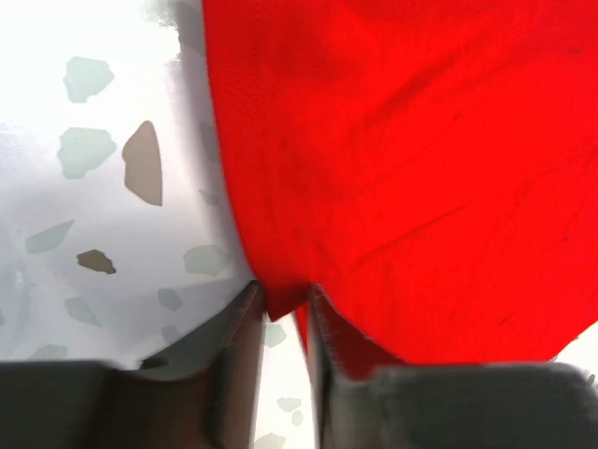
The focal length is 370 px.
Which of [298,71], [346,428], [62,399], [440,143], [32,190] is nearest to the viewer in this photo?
[62,399]

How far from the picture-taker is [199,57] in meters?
0.115

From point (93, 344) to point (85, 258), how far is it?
3.4 centimetres

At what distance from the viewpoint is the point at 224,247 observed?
0.463 feet

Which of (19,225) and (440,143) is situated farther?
(440,143)

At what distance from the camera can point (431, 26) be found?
0.143 m

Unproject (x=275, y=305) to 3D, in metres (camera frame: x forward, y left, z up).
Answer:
(0.159, 0.013, -0.034)

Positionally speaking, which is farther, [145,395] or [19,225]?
[19,225]

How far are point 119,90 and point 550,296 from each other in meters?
0.306

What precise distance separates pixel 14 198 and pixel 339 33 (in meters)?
0.116

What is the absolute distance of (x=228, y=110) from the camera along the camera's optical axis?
12.0 cm

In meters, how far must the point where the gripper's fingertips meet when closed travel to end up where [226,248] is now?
0.028

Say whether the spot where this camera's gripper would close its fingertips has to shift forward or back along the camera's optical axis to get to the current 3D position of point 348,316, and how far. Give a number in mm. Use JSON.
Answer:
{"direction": "forward", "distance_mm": 33}

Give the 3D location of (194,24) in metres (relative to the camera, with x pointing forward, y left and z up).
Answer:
(0.111, 0.034, 0.062)

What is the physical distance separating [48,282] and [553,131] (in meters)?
0.251

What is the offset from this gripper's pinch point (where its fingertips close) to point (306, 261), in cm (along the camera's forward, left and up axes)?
(1.1, -0.9, 1.0)

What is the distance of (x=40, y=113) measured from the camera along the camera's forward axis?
10.2cm

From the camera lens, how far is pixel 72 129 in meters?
0.106

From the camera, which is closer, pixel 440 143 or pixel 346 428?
pixel 346 428

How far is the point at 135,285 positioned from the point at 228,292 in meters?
0.035

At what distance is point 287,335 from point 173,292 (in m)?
0.059

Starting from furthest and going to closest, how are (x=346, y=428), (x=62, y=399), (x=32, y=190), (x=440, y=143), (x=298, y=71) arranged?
(x=440, y=143)
(x=298, y=71)
(x=32, y=190)
(x=346, y=428)
(x=62, y=399)

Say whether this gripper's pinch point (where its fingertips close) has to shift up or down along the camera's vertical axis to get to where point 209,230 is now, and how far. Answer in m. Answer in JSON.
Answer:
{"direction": "up", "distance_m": 0.023}

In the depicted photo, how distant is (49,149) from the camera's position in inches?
4.15

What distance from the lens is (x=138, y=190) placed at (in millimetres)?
120

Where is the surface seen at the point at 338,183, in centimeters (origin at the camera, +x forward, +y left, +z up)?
(15.3, -1.4, 1.8)

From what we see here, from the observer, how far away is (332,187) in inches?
5.98
